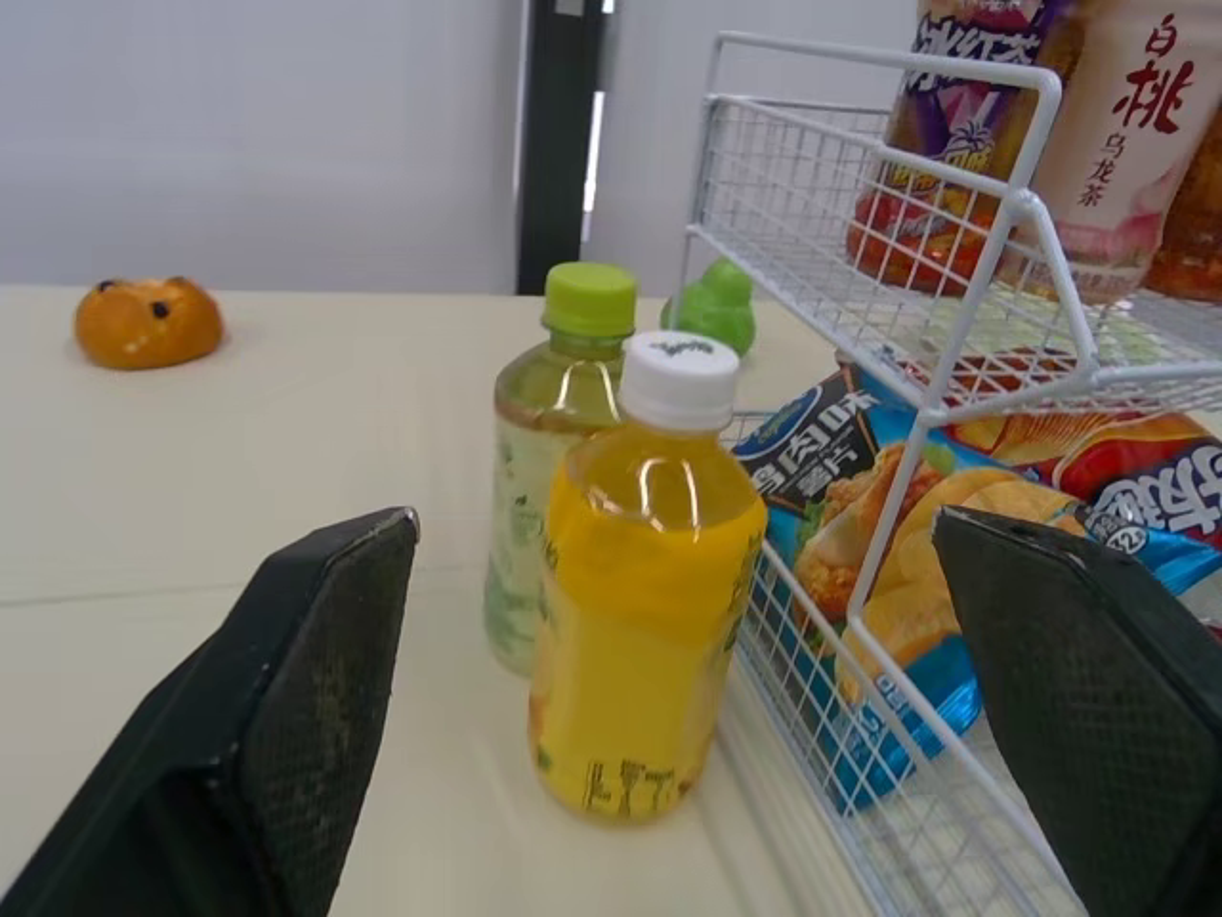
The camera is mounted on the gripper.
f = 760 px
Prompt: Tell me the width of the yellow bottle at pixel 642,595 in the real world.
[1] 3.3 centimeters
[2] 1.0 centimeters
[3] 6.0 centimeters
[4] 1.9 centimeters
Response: 3

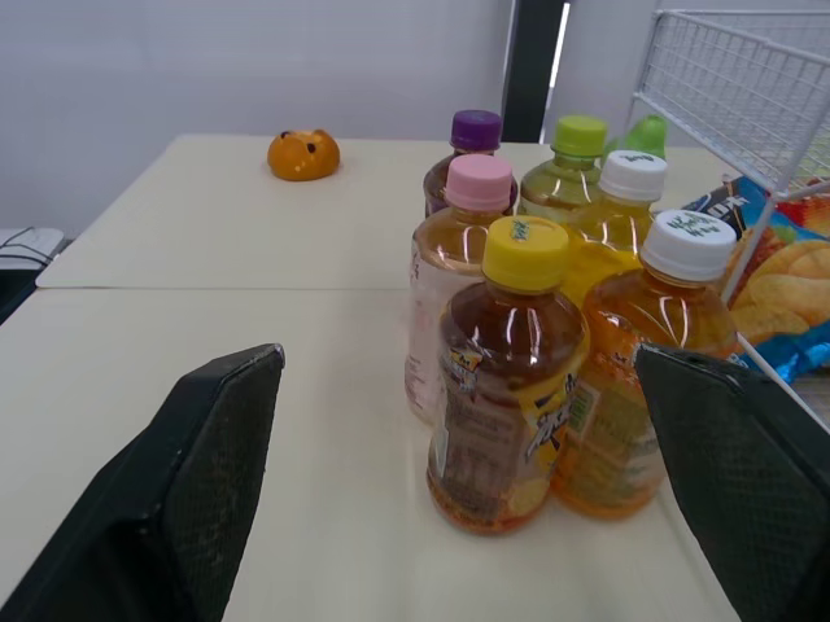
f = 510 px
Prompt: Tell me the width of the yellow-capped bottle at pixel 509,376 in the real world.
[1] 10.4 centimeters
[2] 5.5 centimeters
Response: 2

